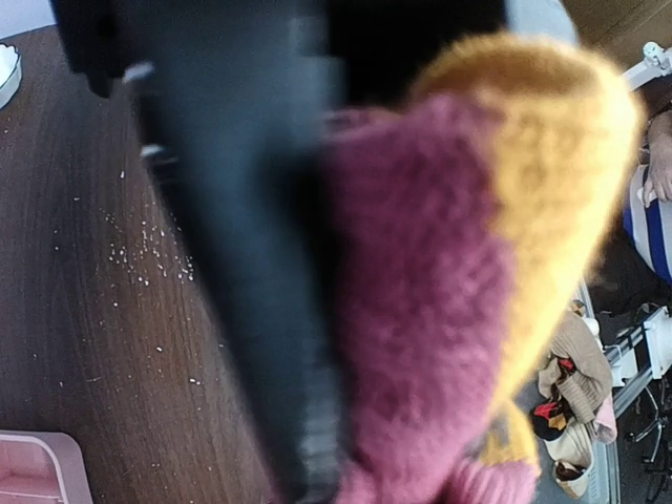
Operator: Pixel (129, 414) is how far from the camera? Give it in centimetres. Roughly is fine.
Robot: Approximately 31 cm
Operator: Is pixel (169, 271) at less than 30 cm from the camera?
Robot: No
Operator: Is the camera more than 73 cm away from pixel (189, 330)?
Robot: No
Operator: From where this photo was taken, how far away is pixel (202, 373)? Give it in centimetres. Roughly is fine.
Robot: Approximately 36 cm
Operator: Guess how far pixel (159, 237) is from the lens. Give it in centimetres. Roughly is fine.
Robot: Approximately 38 cm
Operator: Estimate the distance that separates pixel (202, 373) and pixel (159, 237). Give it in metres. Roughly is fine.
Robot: Approximately 0.17 m
